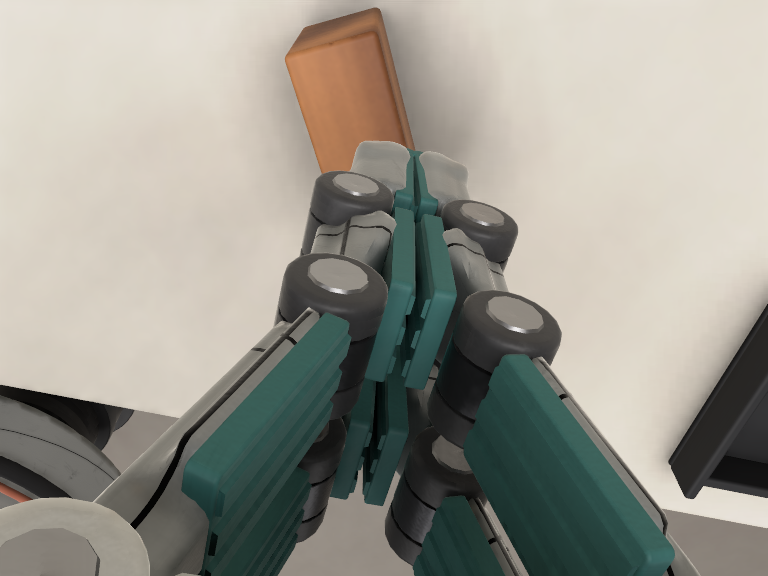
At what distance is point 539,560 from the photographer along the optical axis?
0.080m

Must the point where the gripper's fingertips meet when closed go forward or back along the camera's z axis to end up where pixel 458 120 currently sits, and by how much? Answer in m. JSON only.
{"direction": "forward", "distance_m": 0.117}

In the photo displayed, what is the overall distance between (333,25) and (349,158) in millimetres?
49

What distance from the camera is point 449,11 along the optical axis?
245 mm

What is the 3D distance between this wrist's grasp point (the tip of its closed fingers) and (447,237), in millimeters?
36

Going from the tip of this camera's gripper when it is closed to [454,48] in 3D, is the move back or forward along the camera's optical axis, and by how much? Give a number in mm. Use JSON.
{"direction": "forward", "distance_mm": 103}

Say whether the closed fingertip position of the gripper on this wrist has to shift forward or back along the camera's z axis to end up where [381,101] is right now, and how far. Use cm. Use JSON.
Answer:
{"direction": "forward", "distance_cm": 6.4}

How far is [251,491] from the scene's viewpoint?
7.0 cm

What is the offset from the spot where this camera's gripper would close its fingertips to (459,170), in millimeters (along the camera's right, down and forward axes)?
(15, -22, -4)

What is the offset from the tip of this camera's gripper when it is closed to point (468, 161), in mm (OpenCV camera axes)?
(34, -49, 126)

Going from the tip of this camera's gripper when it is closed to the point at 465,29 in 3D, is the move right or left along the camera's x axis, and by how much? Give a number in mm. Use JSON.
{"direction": "right", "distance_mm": 29}

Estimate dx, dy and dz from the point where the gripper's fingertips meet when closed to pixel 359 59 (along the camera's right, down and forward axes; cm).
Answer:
(-0.8, -6.7, 5.7)

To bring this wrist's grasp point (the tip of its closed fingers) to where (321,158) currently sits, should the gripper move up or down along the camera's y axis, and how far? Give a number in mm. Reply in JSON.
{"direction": "up", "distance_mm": 40}

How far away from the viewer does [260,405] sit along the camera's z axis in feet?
0.229

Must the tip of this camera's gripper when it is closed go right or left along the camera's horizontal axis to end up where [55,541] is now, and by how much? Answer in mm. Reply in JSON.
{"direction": "left", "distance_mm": 25}

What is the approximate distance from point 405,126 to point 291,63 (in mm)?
49

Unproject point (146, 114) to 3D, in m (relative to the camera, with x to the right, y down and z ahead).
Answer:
(-0.094, -0.069, 0.266)

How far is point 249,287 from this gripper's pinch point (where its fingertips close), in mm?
169

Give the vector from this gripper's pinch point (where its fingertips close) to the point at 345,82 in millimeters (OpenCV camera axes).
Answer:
(-13, -61, 61)

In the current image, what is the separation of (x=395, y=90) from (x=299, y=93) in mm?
34
